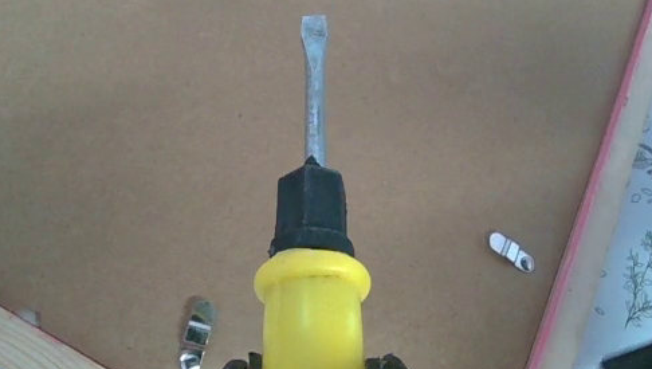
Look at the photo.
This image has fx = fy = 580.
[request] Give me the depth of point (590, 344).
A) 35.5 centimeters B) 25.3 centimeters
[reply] B
